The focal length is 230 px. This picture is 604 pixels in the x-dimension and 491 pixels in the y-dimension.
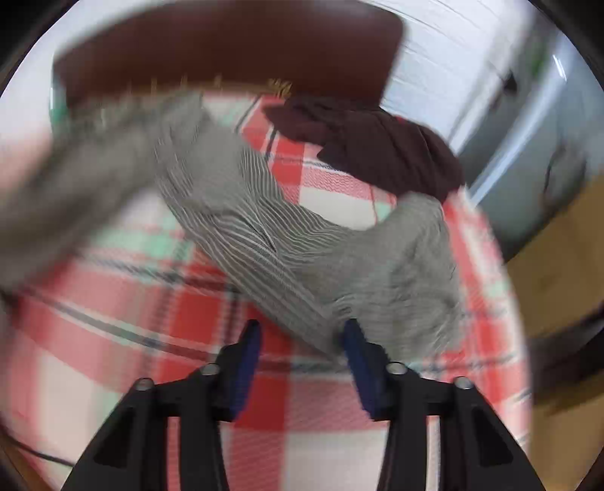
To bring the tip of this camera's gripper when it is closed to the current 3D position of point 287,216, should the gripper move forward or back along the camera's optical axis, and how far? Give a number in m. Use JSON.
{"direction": "forward", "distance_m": 0.043}

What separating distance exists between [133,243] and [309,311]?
144mm

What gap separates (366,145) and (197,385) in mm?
274

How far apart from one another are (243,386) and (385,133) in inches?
11.38

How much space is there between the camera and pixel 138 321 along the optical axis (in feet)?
0.40

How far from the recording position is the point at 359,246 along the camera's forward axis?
156 mm

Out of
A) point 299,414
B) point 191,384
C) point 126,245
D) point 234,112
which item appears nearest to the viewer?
point 191,384

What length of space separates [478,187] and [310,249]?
2.143ft

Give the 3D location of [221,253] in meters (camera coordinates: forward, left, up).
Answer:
(0.147, 0.054, 0.006)

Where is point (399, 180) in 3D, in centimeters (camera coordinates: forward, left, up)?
(23.3, -10.9, 9.1)

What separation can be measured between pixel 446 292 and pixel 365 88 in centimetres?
39.6

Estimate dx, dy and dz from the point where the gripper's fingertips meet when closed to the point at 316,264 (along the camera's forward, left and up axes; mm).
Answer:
(20, -8, 34)

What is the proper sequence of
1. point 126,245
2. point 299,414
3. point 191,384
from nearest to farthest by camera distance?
point 191,384, point 299,414, point 126,245

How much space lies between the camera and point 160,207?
0.540 feet

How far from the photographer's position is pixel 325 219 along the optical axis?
0.630ft

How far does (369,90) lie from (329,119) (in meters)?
0.18

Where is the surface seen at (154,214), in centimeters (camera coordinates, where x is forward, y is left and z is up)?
(16.2, 12.3, 3.9)

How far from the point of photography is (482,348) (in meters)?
0.15

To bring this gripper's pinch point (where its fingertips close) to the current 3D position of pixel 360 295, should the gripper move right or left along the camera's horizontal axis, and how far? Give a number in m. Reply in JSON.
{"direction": "right", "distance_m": 0.035}

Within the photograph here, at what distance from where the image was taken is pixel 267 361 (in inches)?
4.91

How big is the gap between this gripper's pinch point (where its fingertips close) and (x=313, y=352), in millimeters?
18

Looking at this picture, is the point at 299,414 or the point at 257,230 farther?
the point at 257,230

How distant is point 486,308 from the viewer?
0.567 feet

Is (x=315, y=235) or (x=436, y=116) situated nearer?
(x=315, y=235)

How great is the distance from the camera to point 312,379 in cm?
12.4

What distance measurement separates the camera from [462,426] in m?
0.04

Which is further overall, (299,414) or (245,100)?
(245,100)
